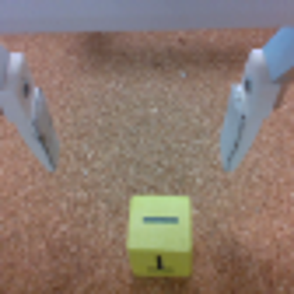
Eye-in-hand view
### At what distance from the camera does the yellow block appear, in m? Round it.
Around 0.20 m

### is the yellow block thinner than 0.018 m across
No

